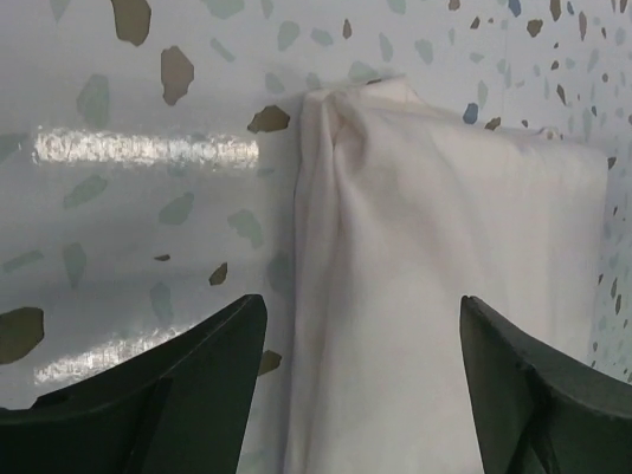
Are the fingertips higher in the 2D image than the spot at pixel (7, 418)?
yes
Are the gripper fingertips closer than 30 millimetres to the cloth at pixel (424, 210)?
no
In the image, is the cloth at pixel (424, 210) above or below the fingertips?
above
